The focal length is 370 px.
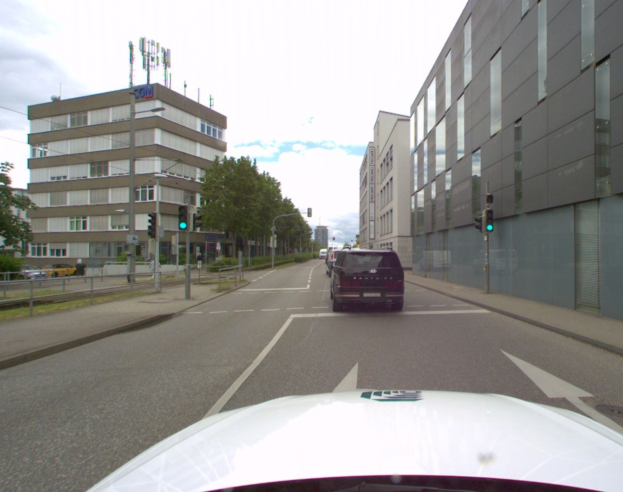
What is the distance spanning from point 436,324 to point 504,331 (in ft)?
4.78

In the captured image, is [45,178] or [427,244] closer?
[427,244]

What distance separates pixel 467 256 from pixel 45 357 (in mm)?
15093

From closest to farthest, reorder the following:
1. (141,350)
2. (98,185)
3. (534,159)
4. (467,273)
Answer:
(141,350), (534,159), (467,273), (98,185)

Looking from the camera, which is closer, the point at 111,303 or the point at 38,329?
the point at 38,329

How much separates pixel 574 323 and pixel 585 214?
126 inches

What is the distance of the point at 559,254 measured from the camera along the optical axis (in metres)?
9.35

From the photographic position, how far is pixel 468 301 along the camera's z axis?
36.7 ft

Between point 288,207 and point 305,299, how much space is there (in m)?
69.6

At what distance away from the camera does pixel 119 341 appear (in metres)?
7.93

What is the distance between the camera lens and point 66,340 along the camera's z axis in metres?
7.66

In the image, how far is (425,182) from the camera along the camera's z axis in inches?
965

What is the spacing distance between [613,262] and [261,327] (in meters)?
8.02

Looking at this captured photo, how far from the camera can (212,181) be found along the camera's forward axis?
41.8 metres

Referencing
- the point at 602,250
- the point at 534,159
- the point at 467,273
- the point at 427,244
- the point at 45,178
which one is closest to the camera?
the point at 602,250

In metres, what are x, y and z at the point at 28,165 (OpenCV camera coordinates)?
(-36.78, -10.62, 59.08)

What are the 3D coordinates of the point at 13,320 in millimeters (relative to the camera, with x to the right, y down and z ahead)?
(-6712, 1728, 10255)

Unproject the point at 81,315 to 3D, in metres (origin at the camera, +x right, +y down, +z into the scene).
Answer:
(-5.67, 1.76, 10.88)

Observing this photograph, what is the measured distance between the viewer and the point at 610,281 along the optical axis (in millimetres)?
7382

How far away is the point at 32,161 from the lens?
5864 cm

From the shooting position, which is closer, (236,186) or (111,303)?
(111,303)

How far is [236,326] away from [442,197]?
1550 cm

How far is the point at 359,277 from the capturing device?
28.9 ft
